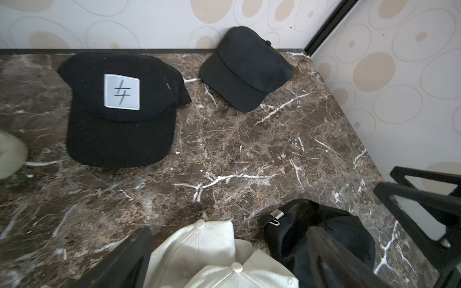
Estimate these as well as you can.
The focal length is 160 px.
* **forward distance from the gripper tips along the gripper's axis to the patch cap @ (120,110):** 0.197m
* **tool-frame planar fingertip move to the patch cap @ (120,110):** left: 0.178m, then up: 0.014m
